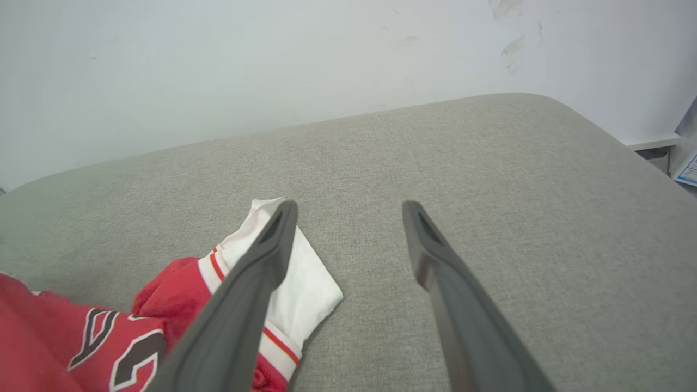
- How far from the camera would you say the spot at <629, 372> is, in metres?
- 0.145 m
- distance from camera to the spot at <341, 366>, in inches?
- 7.0 in
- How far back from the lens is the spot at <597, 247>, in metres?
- 0.206 m
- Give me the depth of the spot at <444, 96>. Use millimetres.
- 591 mm
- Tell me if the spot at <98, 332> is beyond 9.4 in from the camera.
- no
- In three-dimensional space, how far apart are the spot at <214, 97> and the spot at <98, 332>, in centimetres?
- 54.1 cm
